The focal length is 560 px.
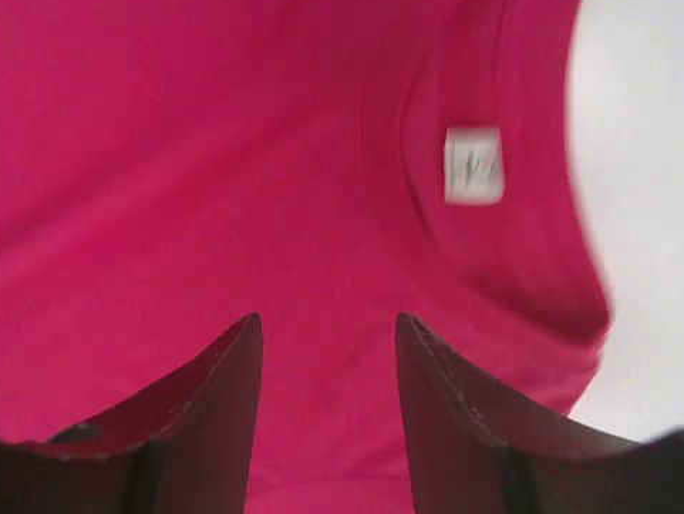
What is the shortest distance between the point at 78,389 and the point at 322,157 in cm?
20.4

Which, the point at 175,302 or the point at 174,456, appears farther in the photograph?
the point at 175,302

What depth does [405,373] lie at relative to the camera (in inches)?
5.35

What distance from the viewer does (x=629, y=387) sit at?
0.910ft

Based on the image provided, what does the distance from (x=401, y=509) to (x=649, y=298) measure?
6.96 inches

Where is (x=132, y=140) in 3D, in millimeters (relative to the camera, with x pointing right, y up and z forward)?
(-101, 56, 265)

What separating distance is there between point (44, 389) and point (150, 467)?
315mm

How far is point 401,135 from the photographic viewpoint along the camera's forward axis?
246 mm

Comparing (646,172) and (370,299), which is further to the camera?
(370,299)

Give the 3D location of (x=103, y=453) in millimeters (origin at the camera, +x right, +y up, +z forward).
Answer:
(-26, -21, 59)

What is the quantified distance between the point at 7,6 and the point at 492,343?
27.9 centimetres

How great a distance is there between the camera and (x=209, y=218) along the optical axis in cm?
27.4

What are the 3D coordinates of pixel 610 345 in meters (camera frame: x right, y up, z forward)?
(0.131, -0.043, 0.270)

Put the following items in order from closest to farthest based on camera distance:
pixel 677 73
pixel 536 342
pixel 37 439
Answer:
pixel 677 73
pixel 536 342
pixel 37 439

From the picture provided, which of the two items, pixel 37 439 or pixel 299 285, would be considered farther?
pixel 37 439

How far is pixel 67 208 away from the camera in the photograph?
28.2cm

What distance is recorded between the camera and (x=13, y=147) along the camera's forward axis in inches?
10.82

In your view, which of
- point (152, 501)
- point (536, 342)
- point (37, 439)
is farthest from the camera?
point (37, 439)

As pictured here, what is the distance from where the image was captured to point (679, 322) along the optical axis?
0.859 feet

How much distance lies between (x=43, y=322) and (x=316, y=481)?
0.595 feet

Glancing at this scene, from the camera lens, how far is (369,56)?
240mm

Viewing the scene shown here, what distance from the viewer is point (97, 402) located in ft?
1.068

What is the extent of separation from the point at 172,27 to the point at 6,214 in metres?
0.137
